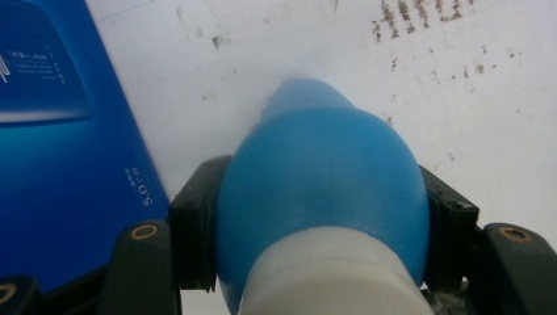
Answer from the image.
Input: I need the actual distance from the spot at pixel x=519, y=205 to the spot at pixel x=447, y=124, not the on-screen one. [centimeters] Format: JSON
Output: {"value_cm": 9.8}
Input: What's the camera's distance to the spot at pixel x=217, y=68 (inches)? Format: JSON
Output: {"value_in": 8.5}
